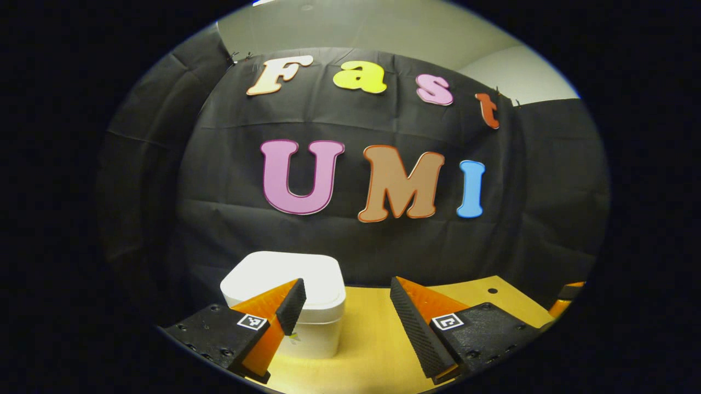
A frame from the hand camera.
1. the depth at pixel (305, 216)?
approximately 59.5 cm
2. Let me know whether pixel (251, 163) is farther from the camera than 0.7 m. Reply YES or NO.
NO
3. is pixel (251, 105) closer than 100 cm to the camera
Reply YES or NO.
YES
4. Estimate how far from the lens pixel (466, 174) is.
approximately 58.4 cm
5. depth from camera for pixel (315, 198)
approximately 58.3 cm
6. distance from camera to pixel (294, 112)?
approximately 54.7 cm
